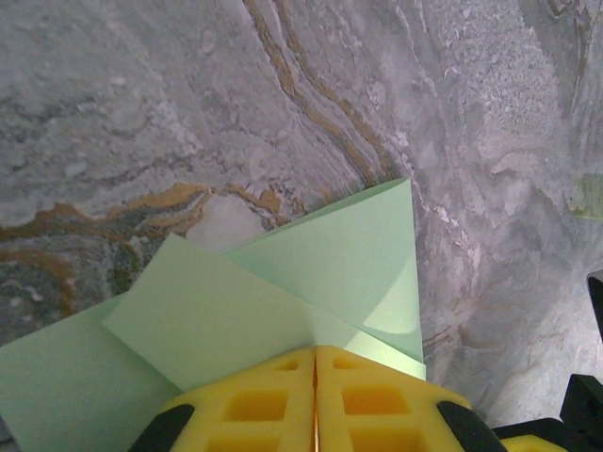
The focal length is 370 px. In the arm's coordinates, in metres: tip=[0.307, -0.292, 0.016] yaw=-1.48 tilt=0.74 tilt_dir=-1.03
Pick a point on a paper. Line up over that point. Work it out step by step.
Paper: pixel (320, 255)
Going straight down, the gripper lands at: (307, 363)
Error right in the picture ≈ 0.002 m
Error up in the picture ≈ 0.029 m
Picture right, in the arm's axes = (cos(yaw), sin(yaw)) = (cos(-1.48), sin(-1.48)) = (0.091, -0.996)
Picture up, in the arm's axes = (-sin(yaw), cos(yaw)) = (0.996, 0.091)
Move = error right × picture right + error up × picture up = 0.002 × (0.091, -0.996) + 0.029 × (0.996, 0.091) = (0.029, 0.001) m
New position = tip + move = (0.307, -0.292) + (0.029, 0.001) = (0.336, -0.291) m
Distance to move = √(0.029² + 0.001²) = 0.029 m
Already lined up (within 0.02 m)? 0.029 ≥ 0.02, so no
